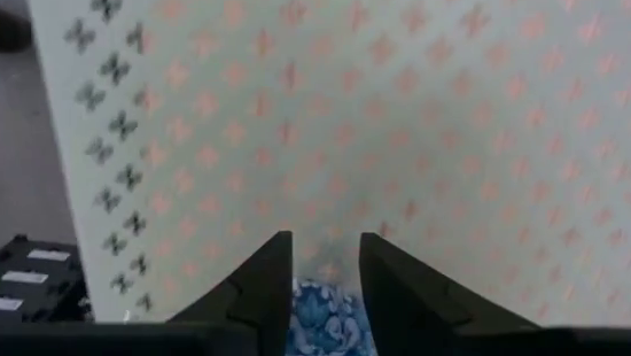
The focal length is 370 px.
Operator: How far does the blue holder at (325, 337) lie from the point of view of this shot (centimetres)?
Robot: 12.5
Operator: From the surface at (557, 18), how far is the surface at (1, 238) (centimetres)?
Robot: 154.2
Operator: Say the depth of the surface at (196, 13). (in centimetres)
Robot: 9.6
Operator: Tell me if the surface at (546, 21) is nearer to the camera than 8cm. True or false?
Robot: false
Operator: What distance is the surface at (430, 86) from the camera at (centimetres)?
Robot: 10.6
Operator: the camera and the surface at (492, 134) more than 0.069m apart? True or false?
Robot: true
